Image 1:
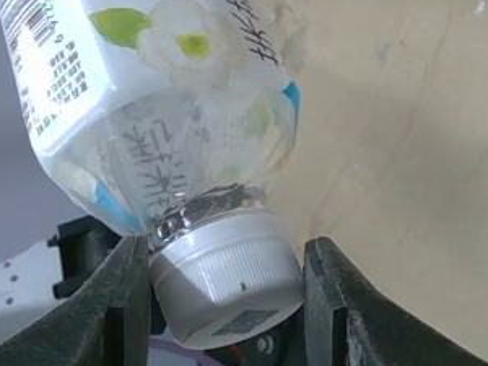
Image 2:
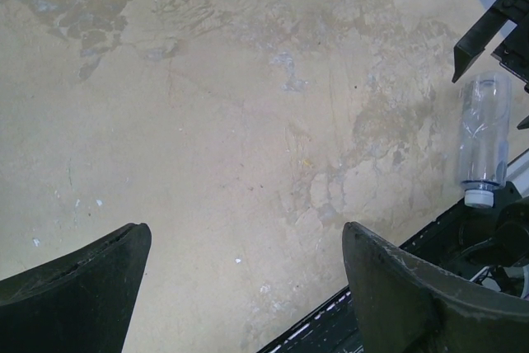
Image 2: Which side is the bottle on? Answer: right
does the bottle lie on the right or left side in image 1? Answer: left
